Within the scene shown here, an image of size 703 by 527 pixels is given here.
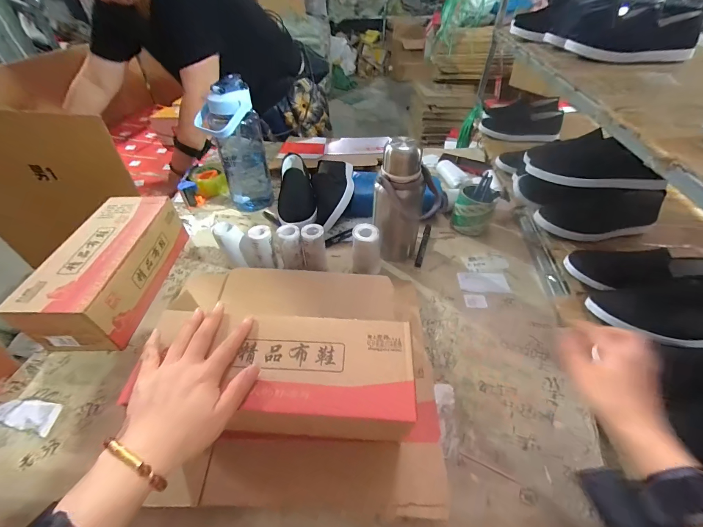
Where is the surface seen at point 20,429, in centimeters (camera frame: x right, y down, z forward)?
(-45.8, 22.9, 41.7)

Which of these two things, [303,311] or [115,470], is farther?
[303,311]

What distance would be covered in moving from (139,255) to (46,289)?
131 mm

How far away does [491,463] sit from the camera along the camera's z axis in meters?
0.411

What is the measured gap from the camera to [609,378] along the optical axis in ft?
1.020

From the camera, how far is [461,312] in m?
0.568

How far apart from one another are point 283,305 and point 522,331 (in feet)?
1.393

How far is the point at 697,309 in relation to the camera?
0.467 m

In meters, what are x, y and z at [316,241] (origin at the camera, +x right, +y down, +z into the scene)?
(-0.066, -0.042, 0.575)

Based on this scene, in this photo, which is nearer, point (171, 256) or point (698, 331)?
point (698, 331)

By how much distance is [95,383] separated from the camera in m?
0.465

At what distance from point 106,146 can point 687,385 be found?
1.119 m

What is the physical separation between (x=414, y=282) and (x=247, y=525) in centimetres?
44.9

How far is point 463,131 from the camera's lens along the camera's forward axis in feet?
4.656

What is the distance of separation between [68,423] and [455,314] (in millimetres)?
629

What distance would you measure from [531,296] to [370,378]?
438mm

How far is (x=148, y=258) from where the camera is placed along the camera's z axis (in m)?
0.565

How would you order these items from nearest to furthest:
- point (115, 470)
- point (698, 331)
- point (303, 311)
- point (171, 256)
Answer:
point (115, 470)
point (303, 311)
point (698, 331)
point (171, 256)

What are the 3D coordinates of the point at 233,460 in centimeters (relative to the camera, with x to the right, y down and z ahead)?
(-14.7, 24.5, 37.6)

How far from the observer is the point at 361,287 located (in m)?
0.500

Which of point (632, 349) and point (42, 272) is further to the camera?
point (42, 272)

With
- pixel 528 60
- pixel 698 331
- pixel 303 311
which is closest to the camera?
pixel 303 311

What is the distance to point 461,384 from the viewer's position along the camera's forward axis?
481mm
